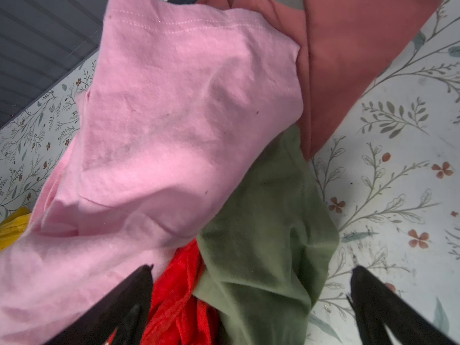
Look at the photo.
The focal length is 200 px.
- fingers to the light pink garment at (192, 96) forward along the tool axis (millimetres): 80
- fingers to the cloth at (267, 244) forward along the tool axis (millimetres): 32
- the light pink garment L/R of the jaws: left
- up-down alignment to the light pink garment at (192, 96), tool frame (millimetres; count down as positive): -64
